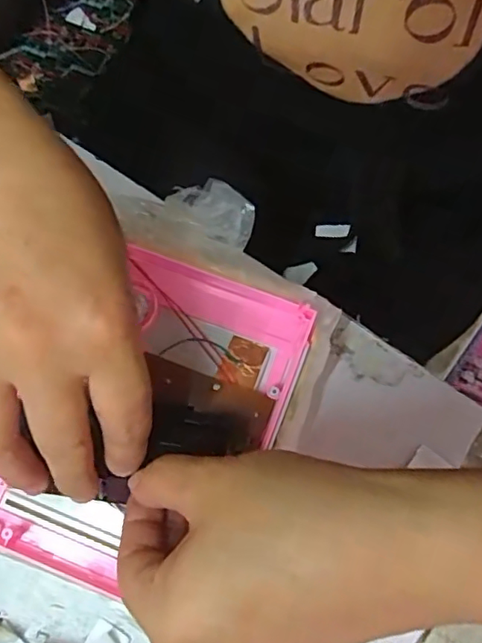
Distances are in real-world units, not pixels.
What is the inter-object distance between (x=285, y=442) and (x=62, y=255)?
0.145 m

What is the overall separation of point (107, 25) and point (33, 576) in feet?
2.569

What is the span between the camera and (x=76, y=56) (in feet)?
2.579

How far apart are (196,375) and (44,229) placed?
0.120 m

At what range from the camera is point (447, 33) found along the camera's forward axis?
9.00 inches

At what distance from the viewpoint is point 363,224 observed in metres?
0.424

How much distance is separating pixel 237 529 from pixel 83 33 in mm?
802

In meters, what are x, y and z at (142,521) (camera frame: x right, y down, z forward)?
(-0.041, 0.084, 0.229)

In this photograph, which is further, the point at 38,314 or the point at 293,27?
the point at 293,27

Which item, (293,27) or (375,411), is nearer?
(293,27)

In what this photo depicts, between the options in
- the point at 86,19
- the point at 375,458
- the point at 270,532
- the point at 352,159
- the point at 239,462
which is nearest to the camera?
the point at 270,532

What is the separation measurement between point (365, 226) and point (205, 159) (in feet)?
0.434

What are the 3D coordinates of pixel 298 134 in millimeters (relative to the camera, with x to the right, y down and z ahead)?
(41, -137, 441)

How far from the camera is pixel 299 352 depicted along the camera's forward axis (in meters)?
0.285

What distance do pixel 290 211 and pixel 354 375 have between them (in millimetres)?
165

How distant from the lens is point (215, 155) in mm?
450

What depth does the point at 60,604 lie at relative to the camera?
0.930 feet

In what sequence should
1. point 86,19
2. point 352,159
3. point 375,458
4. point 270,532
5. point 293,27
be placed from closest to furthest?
point 270,532 → point 293,27 → point 375,458 → point 352,159 → point 86,19

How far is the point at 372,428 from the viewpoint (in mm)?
319

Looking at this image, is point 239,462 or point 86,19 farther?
point 86,19

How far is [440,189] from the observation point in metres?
0.398

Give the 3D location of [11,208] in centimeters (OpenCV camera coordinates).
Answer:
(-7.5, -3.6, 18.3)

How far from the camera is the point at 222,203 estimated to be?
0.315 m
